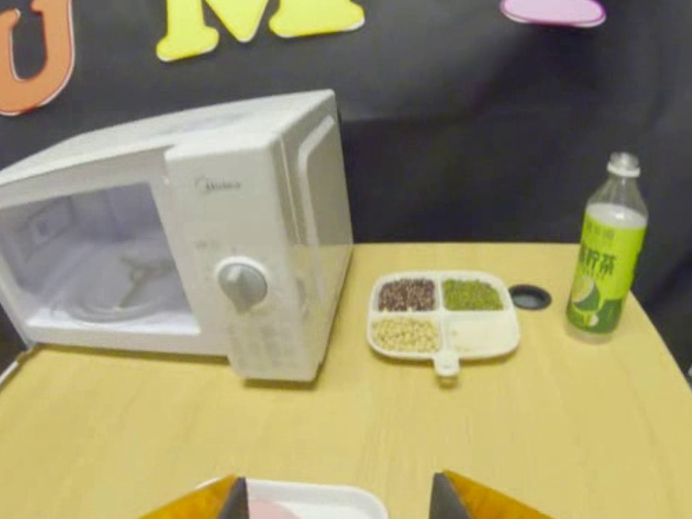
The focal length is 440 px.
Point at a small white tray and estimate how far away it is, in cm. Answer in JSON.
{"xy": [479, 332], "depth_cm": 42.9}
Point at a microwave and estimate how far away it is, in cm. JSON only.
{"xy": [196, 249], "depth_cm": 32.5}
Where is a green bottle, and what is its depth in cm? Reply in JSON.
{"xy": [615, 225], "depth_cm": 33.3}
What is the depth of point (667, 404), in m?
0.308
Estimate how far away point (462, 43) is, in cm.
53.4
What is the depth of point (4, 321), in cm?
46.5
